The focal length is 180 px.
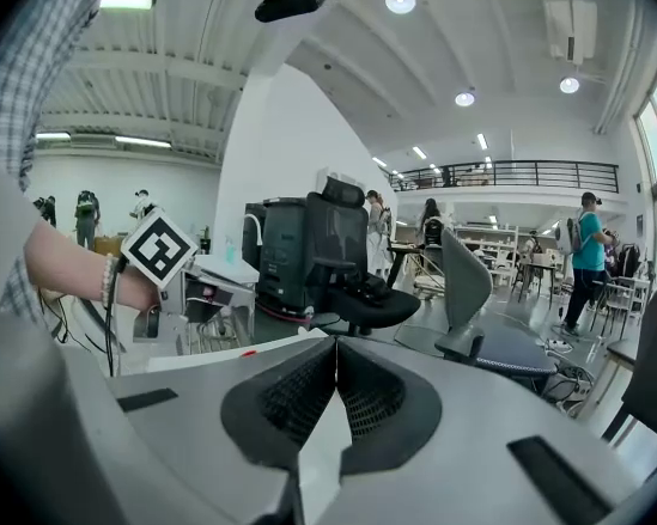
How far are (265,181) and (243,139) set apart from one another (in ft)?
2.86

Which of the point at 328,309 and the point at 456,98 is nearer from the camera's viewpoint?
the point at 328,309

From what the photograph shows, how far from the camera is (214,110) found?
2.05 metres

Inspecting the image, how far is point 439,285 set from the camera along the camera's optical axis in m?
1.05

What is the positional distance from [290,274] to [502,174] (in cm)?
612.4

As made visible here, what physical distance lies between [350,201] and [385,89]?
6210 millimetres

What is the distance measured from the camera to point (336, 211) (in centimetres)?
115.0

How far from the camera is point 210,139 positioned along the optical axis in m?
2.67

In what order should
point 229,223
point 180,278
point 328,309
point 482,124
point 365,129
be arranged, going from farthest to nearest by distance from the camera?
1. point 365,129
2. point 482,124
3. point 229,223
4. point 328,309
5. point 180,278

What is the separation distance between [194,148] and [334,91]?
472.7 centimetres

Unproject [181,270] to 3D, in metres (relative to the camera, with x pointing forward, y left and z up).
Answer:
(0.178, 0.169, -0.012)

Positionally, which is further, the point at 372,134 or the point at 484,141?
the point at 372,134

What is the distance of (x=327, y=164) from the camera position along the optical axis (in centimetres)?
284.9

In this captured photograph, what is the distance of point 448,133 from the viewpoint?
437.3cm

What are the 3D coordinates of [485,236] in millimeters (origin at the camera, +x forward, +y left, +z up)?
(4489, -4892, 761)

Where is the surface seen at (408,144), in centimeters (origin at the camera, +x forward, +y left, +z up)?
(544.2, -289.0, 430.5)

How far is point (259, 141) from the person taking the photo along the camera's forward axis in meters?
1.43

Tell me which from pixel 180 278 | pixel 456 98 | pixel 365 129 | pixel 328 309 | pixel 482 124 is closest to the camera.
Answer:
pixel 180 278

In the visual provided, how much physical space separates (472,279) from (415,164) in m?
7.53

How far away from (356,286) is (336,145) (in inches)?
117.41

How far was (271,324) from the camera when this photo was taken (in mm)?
1442

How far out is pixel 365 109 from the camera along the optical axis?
5.21 m

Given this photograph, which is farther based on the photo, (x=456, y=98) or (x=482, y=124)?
(x=482, y=124)
